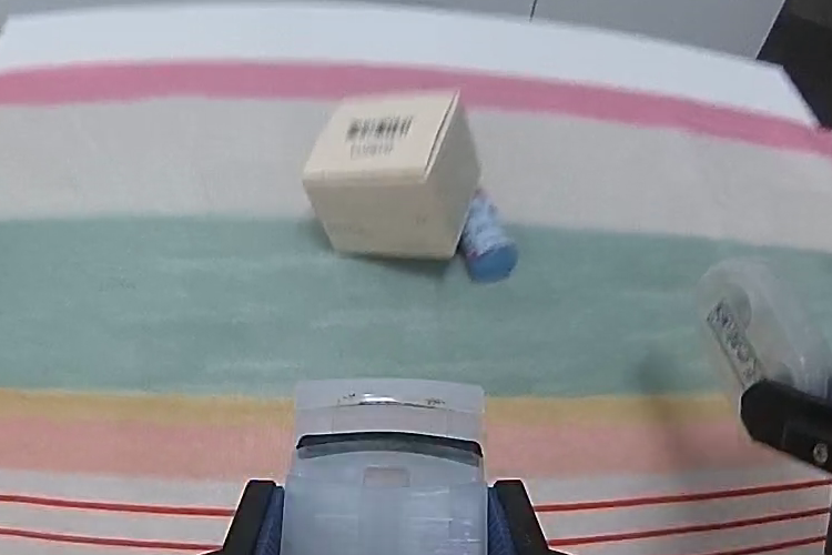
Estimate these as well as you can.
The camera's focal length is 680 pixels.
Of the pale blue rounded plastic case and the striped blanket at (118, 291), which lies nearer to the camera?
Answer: The pale blue rounded plastic case
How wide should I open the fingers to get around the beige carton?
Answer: 2.7 inches
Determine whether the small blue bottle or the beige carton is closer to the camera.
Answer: The beige carton
